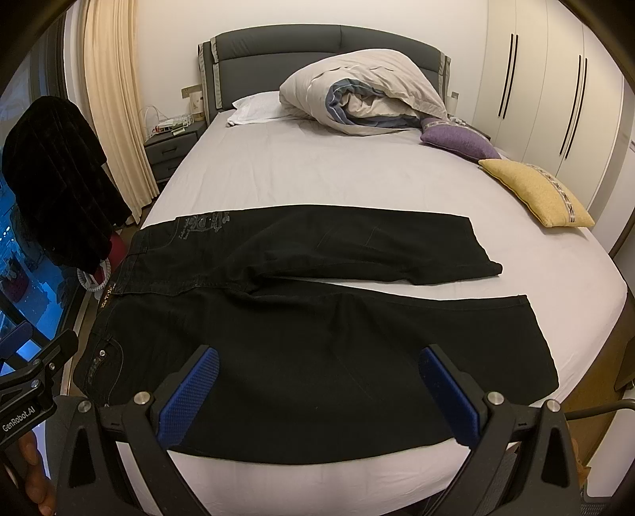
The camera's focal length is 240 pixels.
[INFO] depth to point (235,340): 11.0 inches
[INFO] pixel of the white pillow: (254,104)
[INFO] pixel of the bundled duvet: (365,87)
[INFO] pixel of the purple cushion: (456,142)
